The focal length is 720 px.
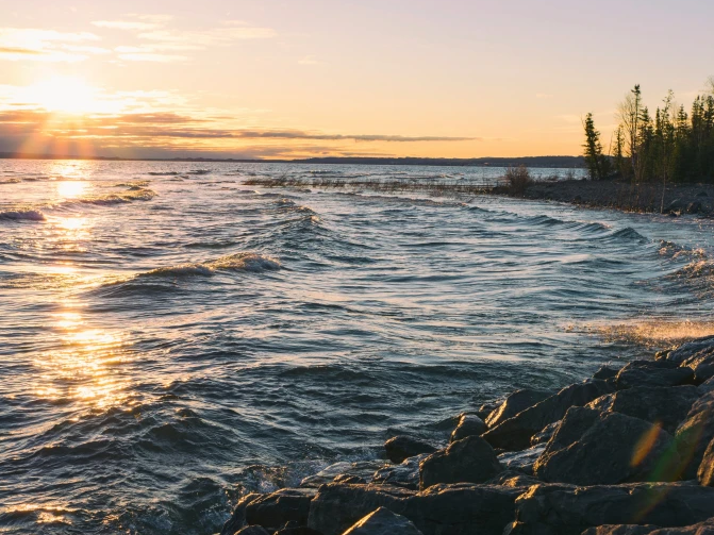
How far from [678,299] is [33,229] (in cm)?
2830

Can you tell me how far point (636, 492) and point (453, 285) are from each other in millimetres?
15057

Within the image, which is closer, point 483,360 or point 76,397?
point 76,397

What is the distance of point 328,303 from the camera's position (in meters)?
16.6

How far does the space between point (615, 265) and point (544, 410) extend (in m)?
17.1

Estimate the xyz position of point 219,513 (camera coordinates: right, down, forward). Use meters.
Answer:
(-1.23, 2.20, 6.46)

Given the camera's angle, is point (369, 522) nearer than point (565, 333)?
Yes

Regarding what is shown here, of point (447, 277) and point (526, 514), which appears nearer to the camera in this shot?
point (526, 514)

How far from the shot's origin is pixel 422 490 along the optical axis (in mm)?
5350

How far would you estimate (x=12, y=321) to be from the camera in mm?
13829

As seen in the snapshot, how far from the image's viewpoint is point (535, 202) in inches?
2453

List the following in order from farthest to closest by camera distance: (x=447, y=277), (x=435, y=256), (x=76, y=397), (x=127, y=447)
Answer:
(x=435, y=256), (x=447, y=277), (x=76, y=397), (x=127, y=447)

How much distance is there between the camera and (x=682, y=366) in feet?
28.0

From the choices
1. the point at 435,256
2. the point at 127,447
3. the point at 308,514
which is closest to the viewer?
the point at 308,514

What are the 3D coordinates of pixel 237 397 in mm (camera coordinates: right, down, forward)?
(-1595, 1737, 9652)

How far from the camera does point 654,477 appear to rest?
17.1 feet

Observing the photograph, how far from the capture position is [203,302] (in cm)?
1653

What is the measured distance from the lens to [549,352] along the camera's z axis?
39.4ft

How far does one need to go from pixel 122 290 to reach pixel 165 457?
10.7 metres

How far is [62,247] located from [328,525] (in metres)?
24.3

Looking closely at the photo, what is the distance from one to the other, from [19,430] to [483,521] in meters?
5.84

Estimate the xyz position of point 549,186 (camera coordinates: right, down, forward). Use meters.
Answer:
(20.27, -8.51, 76.34)

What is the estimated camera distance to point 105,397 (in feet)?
30.8
